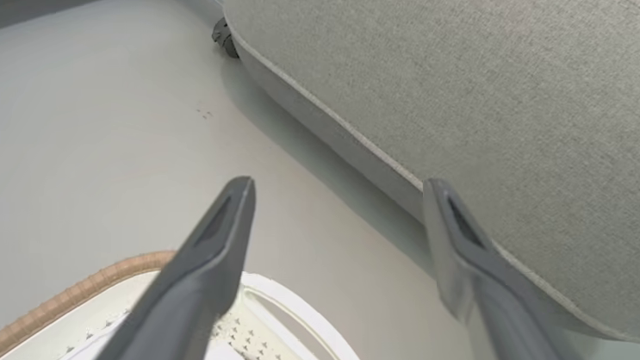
The spot at <289, 201> appears at a camera distance of 492 mm.
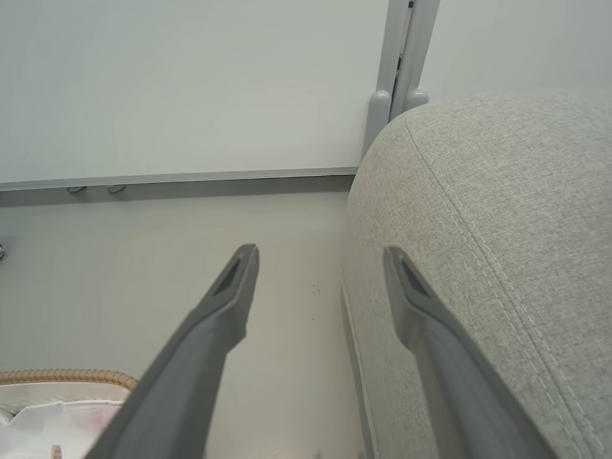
The spot at <205, 106> appears at a camera distance of 541 mm.
